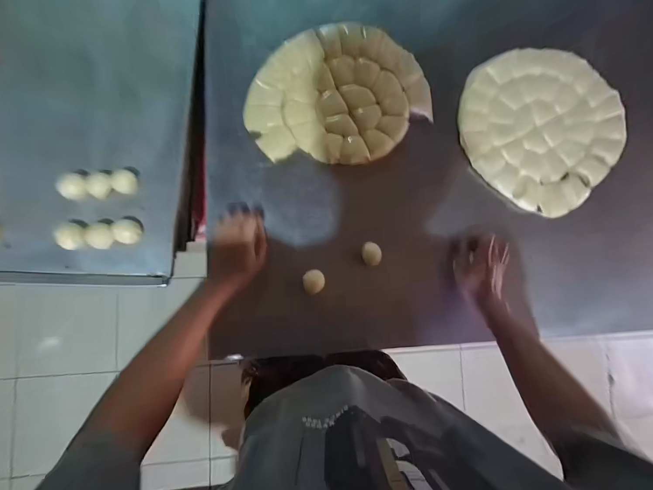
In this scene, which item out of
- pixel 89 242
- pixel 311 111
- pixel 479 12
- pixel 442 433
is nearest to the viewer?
pixel 442 433

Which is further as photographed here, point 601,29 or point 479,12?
point 601,29

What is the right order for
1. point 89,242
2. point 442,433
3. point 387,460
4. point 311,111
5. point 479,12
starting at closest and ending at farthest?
point 387,460
point 442,433
point 89,242
point 311,111
point 479,12

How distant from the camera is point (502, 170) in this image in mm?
567

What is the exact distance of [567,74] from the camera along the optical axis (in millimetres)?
588

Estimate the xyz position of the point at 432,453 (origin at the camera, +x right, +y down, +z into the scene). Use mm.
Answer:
(103, 202, 275)

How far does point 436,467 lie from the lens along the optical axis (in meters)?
0.25

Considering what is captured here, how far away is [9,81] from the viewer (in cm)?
43.6

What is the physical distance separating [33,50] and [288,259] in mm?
550

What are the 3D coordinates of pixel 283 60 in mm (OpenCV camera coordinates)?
(-81, -348, 529)

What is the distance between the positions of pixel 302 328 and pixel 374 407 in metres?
0.17

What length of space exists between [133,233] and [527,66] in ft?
2.68

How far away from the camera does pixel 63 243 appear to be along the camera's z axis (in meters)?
0.43

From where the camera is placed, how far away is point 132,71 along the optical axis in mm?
488

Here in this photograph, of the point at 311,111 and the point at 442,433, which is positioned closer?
the point at 442,433

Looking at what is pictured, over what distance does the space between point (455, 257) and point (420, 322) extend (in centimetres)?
14.3

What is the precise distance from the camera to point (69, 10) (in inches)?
20.77

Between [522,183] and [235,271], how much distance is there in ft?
1.86

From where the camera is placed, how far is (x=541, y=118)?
22.91 inches

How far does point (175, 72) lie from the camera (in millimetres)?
515

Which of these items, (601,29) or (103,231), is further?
(601,29)

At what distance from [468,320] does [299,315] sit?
0.30m

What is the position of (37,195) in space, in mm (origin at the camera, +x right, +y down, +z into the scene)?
(-460, -79, 447)
